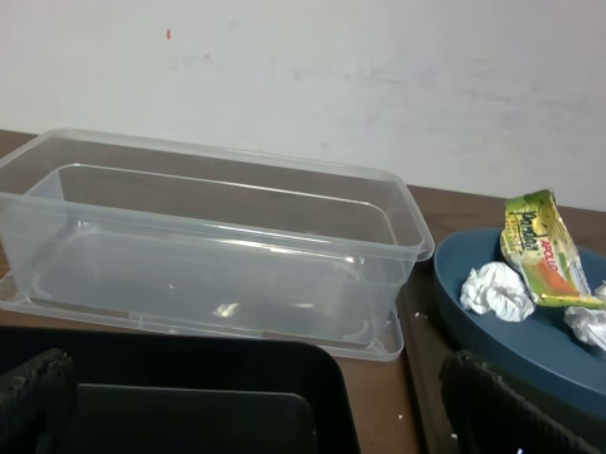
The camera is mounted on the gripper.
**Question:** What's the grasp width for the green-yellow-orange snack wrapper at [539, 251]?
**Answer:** 57mm

